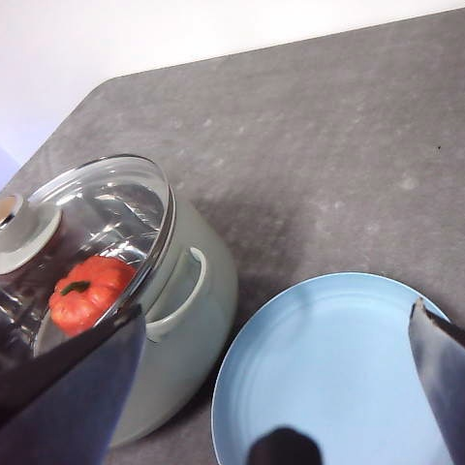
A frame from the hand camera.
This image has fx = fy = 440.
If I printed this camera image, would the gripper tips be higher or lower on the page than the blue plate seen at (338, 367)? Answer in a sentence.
The gripper tips are higher in the camera image.
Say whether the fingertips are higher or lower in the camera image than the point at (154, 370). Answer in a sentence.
In the camera image, the fingertips appear higher than the point at (154, 370).
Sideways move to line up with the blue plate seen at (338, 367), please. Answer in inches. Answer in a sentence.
To line the gripper up with the blue plate seen at (338, 367), it needs to move 2.0 in right.
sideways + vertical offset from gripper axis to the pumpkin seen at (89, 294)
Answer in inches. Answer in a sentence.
To center the pumpkin seen at (89, 294) on the tool axis, the gripper moves 6.3 in left and 4.4 in down.
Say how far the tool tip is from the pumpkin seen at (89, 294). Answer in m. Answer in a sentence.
The Euclidean distance from the gripper fingertips to the pumpkin seen at (89, 294) is 0.290 m.
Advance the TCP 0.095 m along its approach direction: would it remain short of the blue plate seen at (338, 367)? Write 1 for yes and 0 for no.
1
